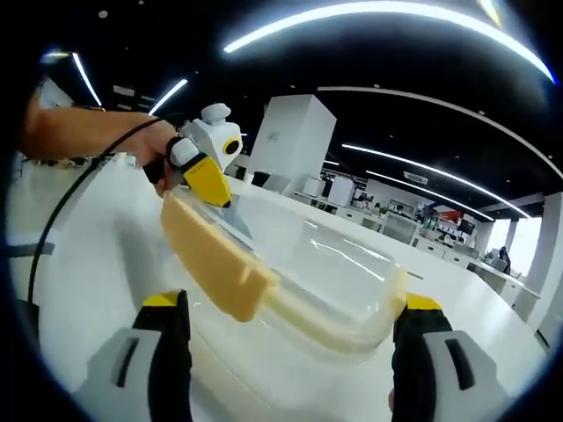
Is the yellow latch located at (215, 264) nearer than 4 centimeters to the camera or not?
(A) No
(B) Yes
A
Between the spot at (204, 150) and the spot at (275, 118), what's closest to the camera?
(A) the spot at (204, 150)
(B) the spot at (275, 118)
A
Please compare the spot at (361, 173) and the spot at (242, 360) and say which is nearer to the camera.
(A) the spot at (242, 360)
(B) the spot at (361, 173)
A
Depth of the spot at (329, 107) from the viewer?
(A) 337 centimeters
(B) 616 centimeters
A
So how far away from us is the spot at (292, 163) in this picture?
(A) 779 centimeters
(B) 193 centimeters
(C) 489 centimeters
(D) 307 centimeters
D
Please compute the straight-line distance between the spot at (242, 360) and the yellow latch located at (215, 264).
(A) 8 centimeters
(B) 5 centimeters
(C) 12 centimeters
A
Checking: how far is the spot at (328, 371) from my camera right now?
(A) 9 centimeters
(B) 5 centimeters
A
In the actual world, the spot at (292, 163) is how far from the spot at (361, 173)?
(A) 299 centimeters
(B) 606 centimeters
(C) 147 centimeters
A
